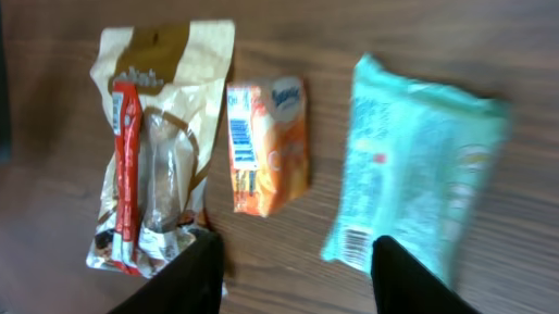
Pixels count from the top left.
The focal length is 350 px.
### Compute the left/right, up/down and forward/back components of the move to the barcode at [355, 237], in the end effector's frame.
Right: 31 mm, down: 72 mm, forward: 85 mm.

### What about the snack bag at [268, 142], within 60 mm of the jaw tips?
No.

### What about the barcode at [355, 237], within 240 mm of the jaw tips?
Yes.

